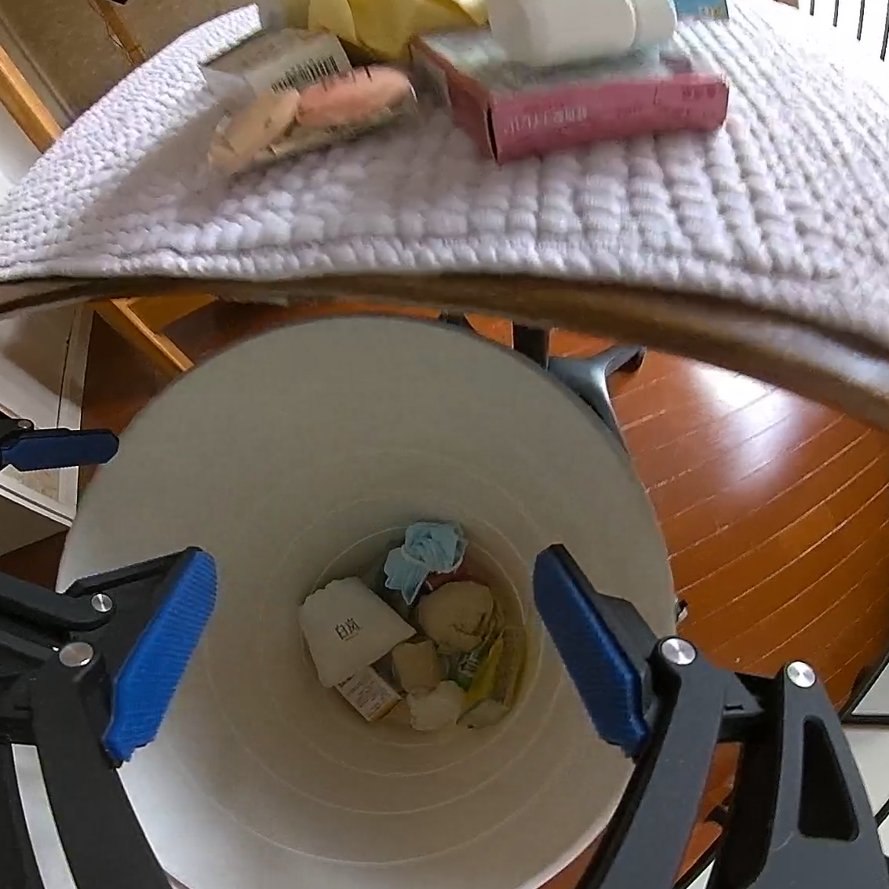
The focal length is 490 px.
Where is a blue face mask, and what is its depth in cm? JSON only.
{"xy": [423, 554], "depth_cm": 36.4}
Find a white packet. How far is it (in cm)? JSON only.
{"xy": [352, 630], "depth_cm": 35.4}
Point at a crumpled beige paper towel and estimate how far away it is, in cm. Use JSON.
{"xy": [463, 609], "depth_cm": 35.2}
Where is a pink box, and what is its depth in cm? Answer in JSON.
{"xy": [590, 110], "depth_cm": 10.1}
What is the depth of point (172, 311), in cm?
103.0
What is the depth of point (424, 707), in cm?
33.9
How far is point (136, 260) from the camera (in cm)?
14.5
